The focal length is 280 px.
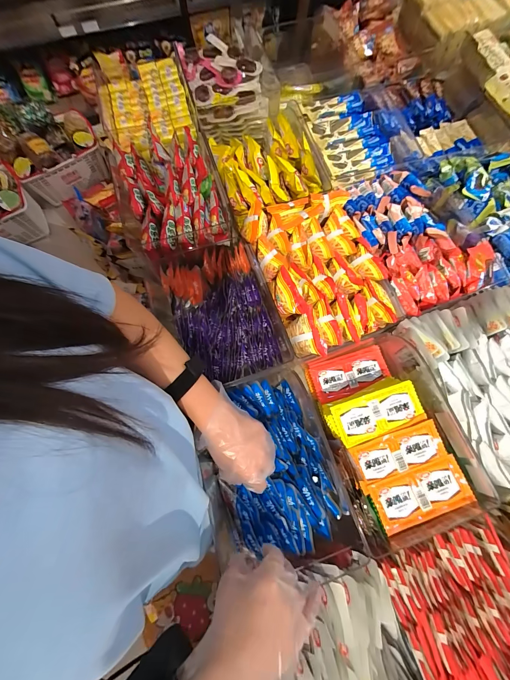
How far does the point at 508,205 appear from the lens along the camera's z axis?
0.539m

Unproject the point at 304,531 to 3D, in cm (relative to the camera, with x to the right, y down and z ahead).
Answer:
(7.6, 29.7, 43.4)

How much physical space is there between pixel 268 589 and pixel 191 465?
15.0cm

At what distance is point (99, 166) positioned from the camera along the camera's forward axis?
4.724ft

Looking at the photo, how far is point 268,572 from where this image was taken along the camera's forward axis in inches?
12.33

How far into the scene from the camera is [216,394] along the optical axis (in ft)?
1.217

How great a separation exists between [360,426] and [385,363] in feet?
0.537

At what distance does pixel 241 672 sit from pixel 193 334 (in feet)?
1.361

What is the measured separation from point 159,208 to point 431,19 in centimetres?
78.4

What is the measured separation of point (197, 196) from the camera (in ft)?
1.837

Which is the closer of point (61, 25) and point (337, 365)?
point (337, 365)

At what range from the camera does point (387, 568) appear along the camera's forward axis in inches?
14.52

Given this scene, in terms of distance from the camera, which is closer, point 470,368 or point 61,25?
point 470,368

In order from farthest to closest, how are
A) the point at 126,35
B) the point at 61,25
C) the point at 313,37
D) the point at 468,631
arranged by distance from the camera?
the point at 126,35, the point at 61,25, the point at 313,37, the point at 468,631

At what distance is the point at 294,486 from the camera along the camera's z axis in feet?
1.470

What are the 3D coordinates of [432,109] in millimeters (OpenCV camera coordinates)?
(411, -536, 650)

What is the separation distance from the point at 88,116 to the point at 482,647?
2284 millimetres

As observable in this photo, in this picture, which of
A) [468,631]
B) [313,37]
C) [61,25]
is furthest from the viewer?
[61,25]

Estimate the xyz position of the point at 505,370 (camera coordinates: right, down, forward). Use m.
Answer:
(0.406, 0.049, 0.455)

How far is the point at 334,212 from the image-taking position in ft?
1.648

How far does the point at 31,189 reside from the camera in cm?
139.7

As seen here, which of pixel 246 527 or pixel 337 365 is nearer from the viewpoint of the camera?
pixel 246 527

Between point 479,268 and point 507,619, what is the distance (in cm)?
49.1
